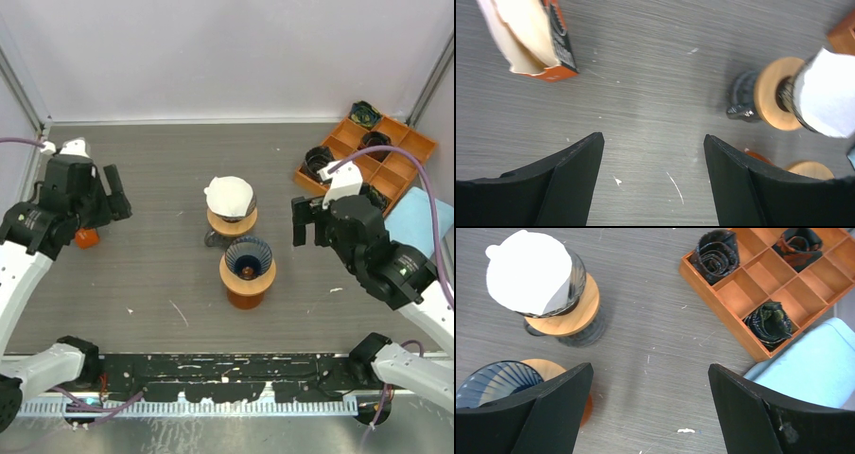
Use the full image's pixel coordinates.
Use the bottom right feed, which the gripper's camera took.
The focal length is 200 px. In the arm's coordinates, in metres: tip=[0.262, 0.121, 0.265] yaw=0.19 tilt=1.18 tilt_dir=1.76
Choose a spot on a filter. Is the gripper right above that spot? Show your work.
Filter: at (527, 273)
Going straight down, the gripper lands at: (648, 392)
Offset right in the image ≈ -0.143 m
Offset up in the image ≈ 0.122 m
Image right, in the arm's axes = (cos(yaw), sin(yaw)) = (cos(0.19), sin(0.19)) = (0.982, 0.189)
Image up, in the arm's axes = (-sin(yaw), cos(yaw)) = (-0.189, 0.982)
Move = offset right × image right + offset up × image up = -0.143 × (0.982, 0.189) + 0.122 × (-0.189, 0.982) = (-0.163, 0.093) m
New position = tip + move = (0.262, 0.121) + (-0.163, 0.093) = (0.099, 0.214) m
Distance to move = √((-0.163)² + 0.093²) = 0.188 m
Lined up (within 0.02 m)? 0.188 ≥ 0.02, so no
